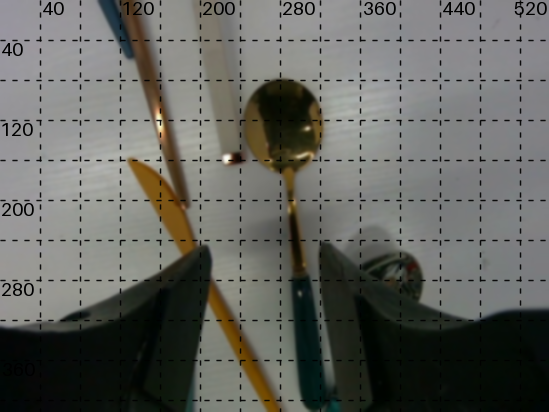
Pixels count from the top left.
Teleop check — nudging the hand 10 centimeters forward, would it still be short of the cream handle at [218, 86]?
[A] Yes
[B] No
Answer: B
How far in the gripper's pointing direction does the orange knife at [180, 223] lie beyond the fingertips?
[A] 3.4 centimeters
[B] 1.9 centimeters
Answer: A
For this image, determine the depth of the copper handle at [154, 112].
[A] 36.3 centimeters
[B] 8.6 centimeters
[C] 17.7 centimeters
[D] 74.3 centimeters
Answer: C
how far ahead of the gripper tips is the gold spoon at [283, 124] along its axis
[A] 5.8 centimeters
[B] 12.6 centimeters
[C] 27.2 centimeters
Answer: A
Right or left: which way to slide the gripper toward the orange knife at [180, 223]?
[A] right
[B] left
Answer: B
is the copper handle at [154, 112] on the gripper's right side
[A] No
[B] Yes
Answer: A
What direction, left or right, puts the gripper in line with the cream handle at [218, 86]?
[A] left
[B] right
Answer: A
